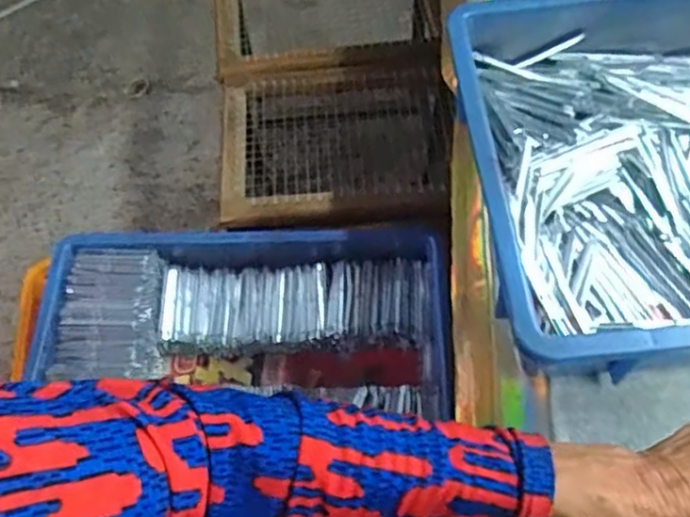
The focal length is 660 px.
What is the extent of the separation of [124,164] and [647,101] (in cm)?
98.3

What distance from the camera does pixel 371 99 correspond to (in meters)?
0.894

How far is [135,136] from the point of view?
4.257 ft

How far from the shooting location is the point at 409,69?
35.63 inches

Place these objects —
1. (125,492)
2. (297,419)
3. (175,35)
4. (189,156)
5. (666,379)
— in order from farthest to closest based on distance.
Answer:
1. (175,35)
2. (189,156)
3. (666,379)
4. (297,419)
5. (125,492)

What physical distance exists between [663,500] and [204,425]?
0.696ft

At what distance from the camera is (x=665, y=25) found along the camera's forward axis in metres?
0.525

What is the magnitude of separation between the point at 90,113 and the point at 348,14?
632 mm

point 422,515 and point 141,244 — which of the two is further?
point 141,244

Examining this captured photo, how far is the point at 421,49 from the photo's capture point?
91.1 cm

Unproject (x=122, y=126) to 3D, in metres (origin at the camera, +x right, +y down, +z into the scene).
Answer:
(-0.440, -0.259, 1.304)

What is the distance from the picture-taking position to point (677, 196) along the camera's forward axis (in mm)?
471

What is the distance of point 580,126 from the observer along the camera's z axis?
49.3 centimetres

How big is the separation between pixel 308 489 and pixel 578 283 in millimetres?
251

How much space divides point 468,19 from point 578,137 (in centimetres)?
12.1

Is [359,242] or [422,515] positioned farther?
[359,242]

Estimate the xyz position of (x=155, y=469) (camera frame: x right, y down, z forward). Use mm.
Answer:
(-71, 78, 241)

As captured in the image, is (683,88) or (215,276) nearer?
(683,88)

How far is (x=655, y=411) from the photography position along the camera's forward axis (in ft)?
1.362

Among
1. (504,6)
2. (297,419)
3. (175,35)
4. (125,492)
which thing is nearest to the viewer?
(125,492)

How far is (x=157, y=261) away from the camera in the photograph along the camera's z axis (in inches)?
29.60

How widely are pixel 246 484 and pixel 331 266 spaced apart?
0.479m

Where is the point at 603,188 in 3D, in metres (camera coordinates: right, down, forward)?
(0.184, -0.049, 0.475)
